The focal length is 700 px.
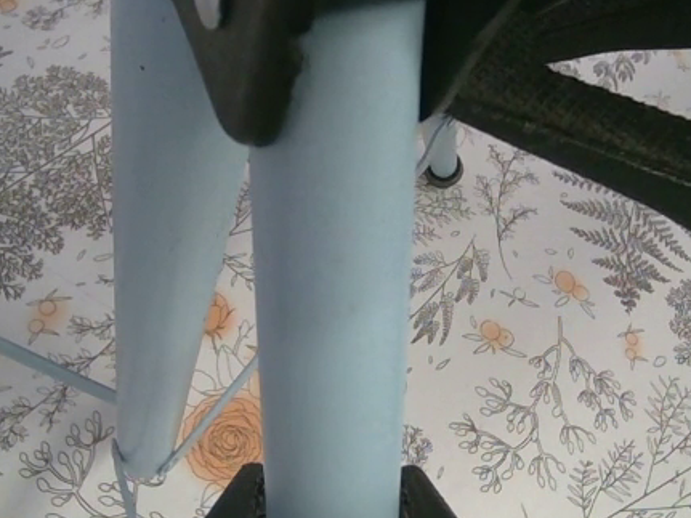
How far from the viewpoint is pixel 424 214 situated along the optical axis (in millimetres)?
364

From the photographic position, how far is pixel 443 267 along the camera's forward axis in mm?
350

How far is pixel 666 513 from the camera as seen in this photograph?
31.7 cm

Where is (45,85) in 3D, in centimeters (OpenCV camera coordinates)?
(-14.9, -8.6, 33.6)

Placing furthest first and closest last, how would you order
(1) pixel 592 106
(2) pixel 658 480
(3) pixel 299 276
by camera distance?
(2) pixel 658 480 → (1) pixel 592 106 → (3) pixel 299 276

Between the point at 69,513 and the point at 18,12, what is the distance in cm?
25.6

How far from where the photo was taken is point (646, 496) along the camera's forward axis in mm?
319

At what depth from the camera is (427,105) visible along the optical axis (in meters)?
0.060

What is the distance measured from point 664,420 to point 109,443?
0.257m

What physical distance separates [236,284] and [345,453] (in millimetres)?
253

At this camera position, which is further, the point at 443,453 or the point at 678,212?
the point at 443,453

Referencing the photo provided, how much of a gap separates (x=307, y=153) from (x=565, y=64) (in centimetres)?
44.3

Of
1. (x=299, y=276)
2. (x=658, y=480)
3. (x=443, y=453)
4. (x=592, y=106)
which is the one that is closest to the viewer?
(x=299, y=276)

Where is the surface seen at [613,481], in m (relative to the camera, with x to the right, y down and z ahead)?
(0.121, 0.101, 0.318)

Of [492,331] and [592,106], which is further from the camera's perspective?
[492,331]

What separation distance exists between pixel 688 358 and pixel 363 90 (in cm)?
36.5

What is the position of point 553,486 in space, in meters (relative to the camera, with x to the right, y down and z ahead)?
(0.091, 0.100, 0.308)

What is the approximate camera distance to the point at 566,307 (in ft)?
1.180

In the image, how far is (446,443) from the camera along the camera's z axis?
0.997 feet

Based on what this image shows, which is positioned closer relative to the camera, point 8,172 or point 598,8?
point 598,8

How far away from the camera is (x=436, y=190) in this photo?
0.374 meters

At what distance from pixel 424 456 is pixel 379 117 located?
264 mm

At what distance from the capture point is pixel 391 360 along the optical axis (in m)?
0.064
